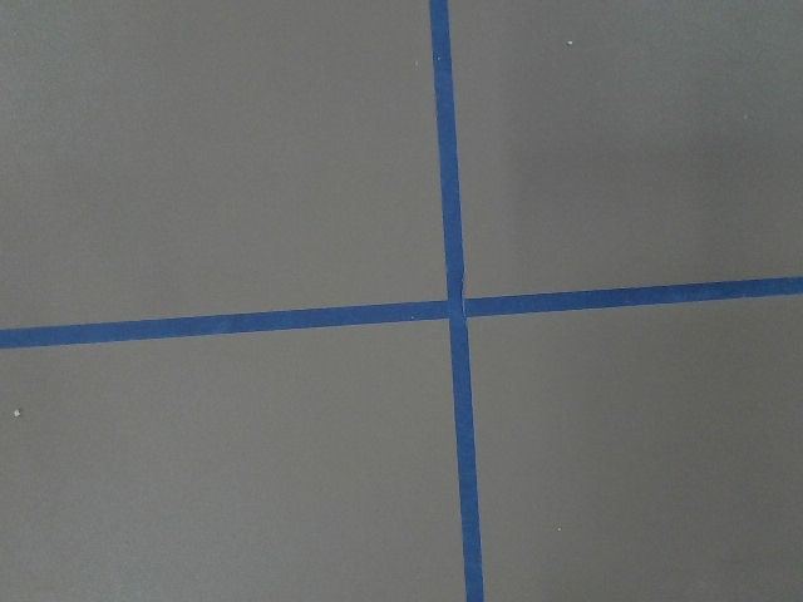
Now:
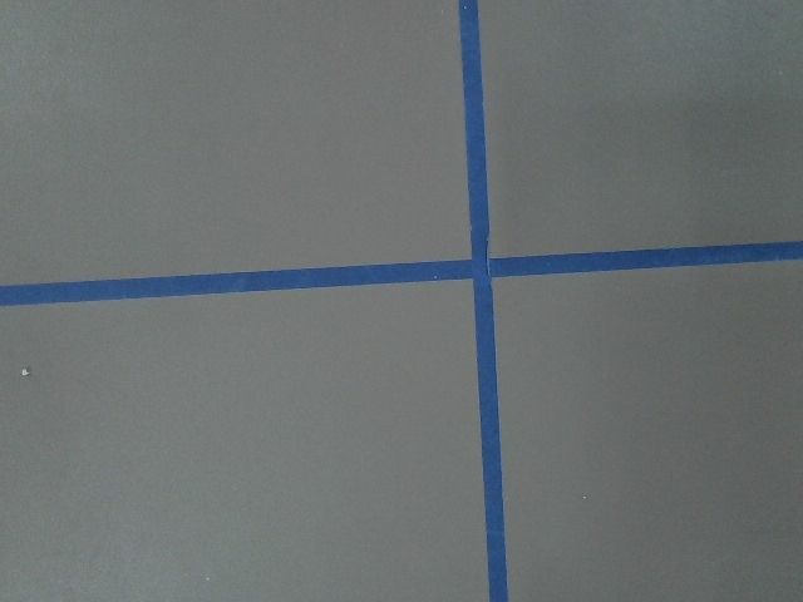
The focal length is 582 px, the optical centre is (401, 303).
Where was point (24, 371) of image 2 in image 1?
[16, 412]
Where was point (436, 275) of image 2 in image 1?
[413, 315]
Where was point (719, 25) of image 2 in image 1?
[685, 72]
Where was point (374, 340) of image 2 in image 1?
[354, 379]
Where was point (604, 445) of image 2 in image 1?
[578, 479]
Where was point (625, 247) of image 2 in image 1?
[596, 287]
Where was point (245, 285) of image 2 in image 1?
[228, 327]
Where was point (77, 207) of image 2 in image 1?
[66, 253]
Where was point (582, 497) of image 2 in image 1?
[557, 529]
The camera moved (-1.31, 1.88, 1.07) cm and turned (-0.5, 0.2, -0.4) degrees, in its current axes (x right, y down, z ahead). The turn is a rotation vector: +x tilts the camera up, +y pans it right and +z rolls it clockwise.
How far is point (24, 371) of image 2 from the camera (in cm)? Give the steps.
Match in image 1: (16, 412)
Lens distortion: small
Corrected for the turn = (16, 412) rotated by (0.5, -0.2, 0.4) degrees = (13, 404)
Shift in y = 404 − 371 = 33 px
Pixels from centre = 404 − 303 = 101 px
Depth = (focal length × move down − pixels from centre × move ahead) ÷ shift = (582 × 1.88 − 101 × 1.07) ÷ 33 = (1094.16 − 108.07) ÷ 33 = 986.09 ÷ 33 = 29.9 cm
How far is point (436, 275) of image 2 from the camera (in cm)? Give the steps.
Match in image 1: (413, 315)
Lens distortion: small
Corrected for the turn = (413, 315) rotated by (0.5, -0.2, 0.4) degrees = (411, 310)
Shift in y = 310 − 275 = 35 px
Pixels from centre = 310 − 303 = 7 px
Depth = (focal length × move down − pixels from centre × move ahead) ÷ shift = (582 × 1.88 − 7 × 1.07) ÷ 35 = (1094.16 − 7.49) ÷ 35 = 1086.67 ÷ 35 = 31.0 cm
